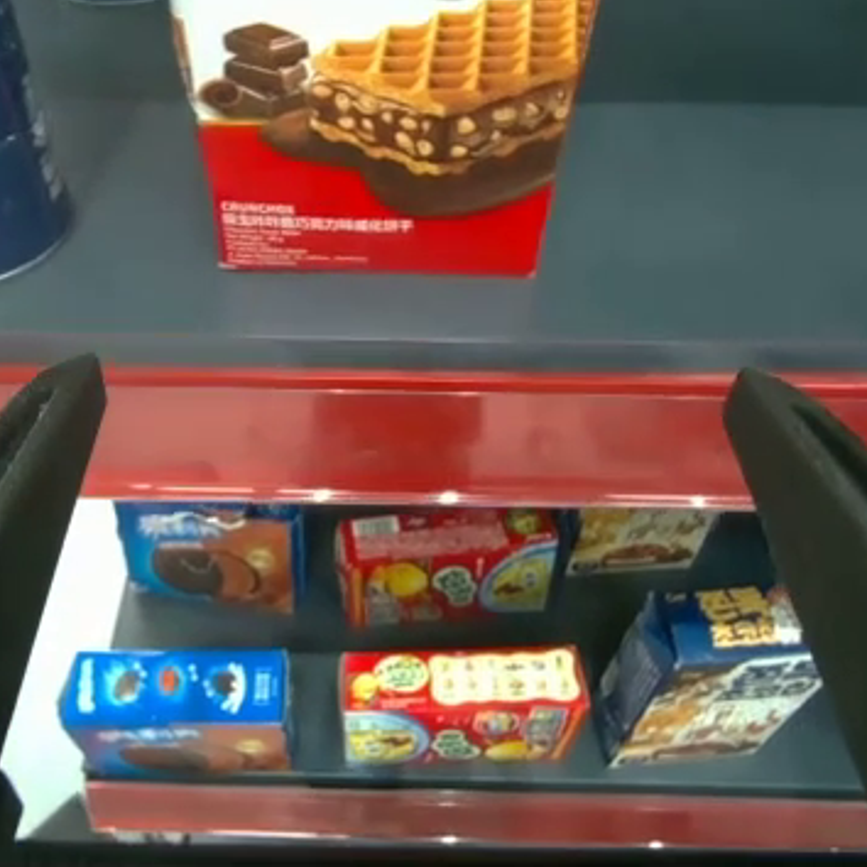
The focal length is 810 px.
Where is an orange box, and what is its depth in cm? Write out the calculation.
Pixel: (439, 706)
Opposite edges: (344, 709), (586, 703)
Size in pixels = √((586 − 344)² + (709 − 703)²) = 242 px
Physical size ≈ 14.7 cm
Distance = focal length × physical size / size in pixels = 810 × 14.7 / 242 = 49.2 cm
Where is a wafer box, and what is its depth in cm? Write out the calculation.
Pixel: (380, 94)
Opposite edges: (199, 131), (566, 131)
Size in pixels = 566 − 199 = 367 px
Physical size ≈ 9.7 cm
Distance = focal length × physical size / size in pixels = 810 × 9.7 / 367 = 21.4 cm
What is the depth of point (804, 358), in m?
0.224
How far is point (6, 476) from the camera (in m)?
0.097
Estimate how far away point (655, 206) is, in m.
0.265
